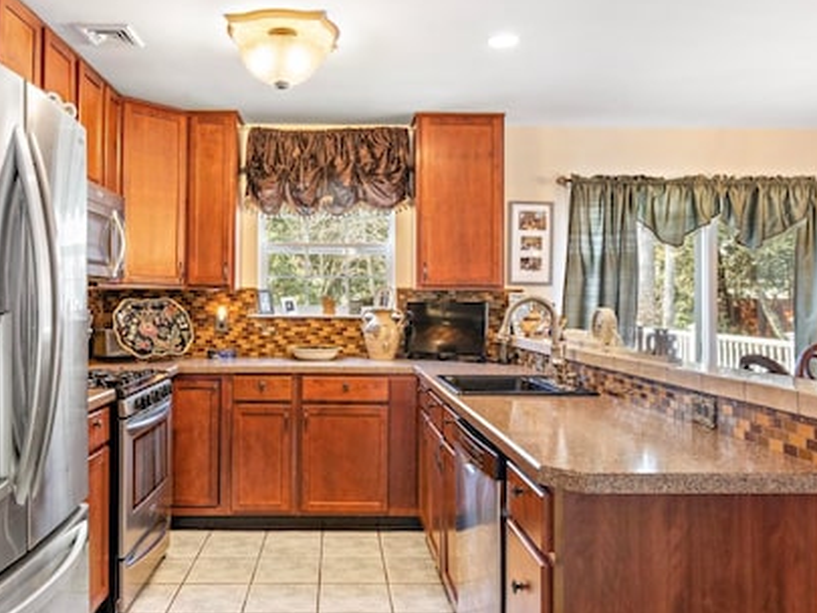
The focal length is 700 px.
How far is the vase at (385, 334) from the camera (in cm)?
441.8
